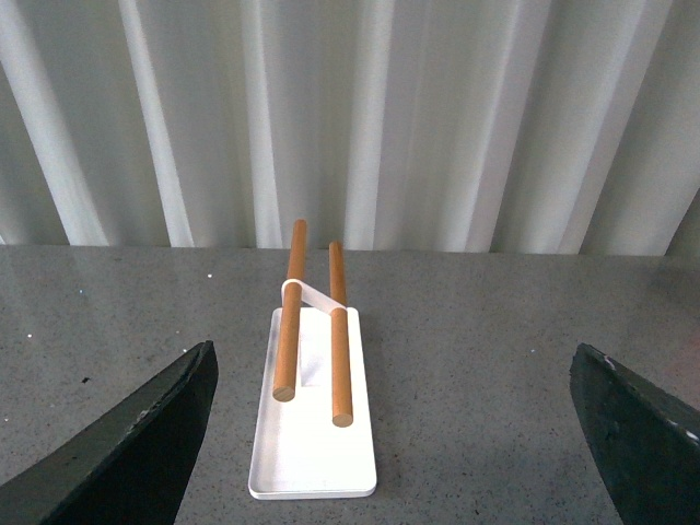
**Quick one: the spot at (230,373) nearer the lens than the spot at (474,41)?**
Yes.

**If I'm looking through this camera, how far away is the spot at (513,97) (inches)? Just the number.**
23.0

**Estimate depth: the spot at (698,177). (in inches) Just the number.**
26.7

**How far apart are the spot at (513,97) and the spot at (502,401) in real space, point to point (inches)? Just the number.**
15.6

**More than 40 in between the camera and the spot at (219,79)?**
No.

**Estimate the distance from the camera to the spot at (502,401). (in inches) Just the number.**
18.0

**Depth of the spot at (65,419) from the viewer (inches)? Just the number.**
16.2

